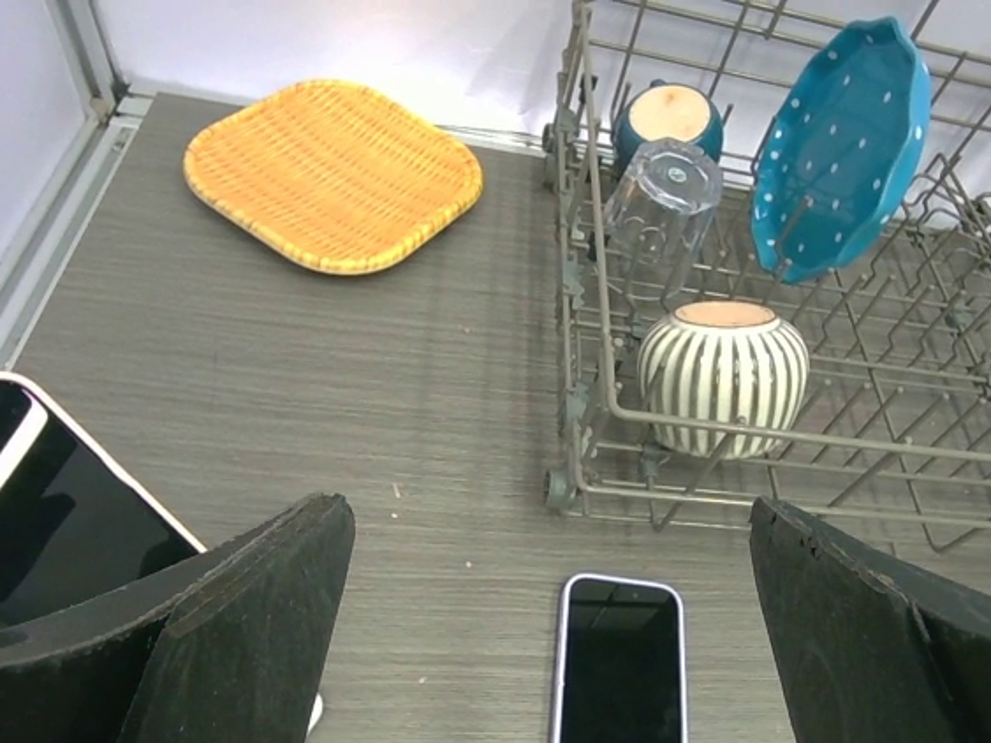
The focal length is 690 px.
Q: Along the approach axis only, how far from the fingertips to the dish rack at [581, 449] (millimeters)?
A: Looks like 148mm.
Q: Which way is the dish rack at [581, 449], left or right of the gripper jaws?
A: It's right for the dish rack at [581, 449].
